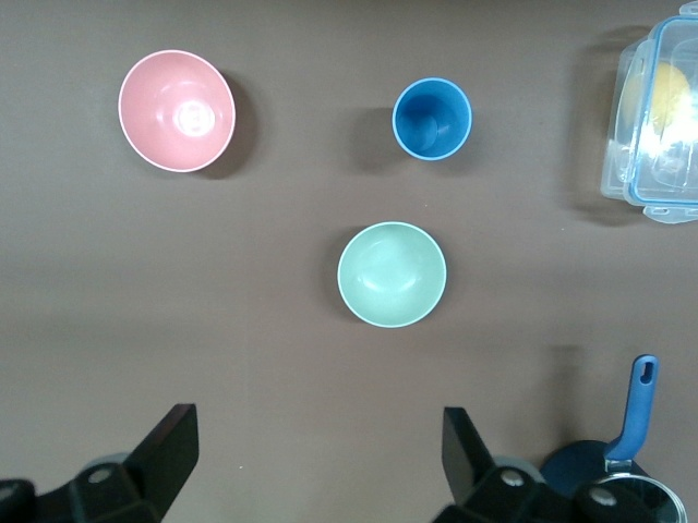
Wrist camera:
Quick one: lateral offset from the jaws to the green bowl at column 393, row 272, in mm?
71 to the right
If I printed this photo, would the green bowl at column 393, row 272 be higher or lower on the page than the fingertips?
higher
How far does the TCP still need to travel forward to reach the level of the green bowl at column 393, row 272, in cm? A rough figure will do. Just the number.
41
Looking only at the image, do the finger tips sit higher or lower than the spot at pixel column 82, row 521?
higher
